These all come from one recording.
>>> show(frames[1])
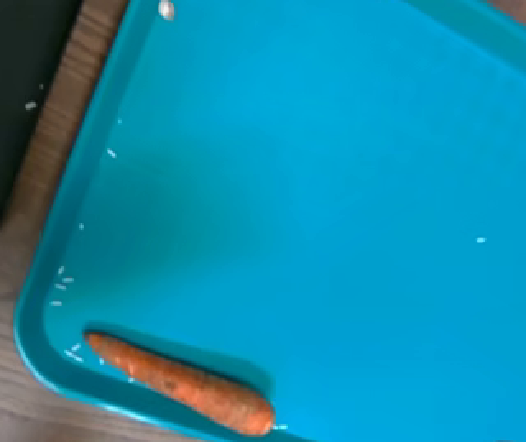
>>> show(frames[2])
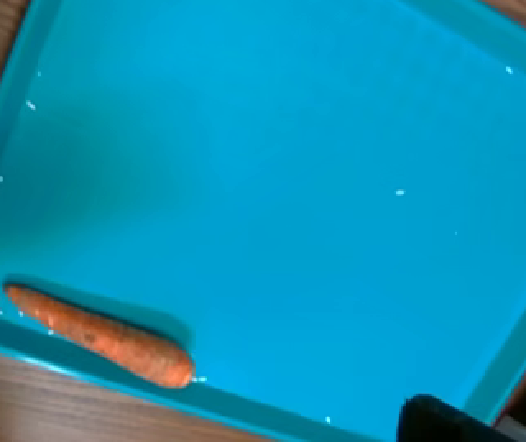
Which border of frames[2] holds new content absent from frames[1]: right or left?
Right
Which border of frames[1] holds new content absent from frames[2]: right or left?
Left
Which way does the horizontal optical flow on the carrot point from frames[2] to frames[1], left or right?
Right
